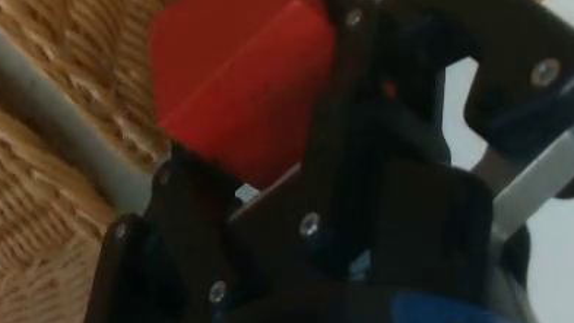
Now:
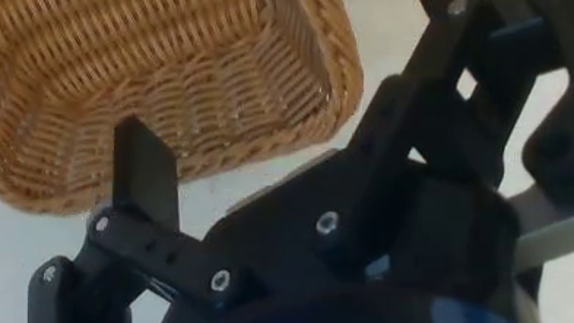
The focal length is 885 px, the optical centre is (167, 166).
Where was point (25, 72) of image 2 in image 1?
out of view
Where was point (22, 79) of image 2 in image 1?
out of view
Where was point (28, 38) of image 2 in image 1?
out of view
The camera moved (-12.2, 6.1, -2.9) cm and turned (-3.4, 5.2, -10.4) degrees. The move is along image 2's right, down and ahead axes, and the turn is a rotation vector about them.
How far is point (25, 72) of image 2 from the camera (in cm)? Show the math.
Match in image 1: out of view, so can't triangulate
Estimated depth ≈ 46.6 cm
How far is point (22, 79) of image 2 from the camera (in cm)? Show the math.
Match in image 1: out of view, so can't triangulate
Estimated depth ≈ 46.6 cm
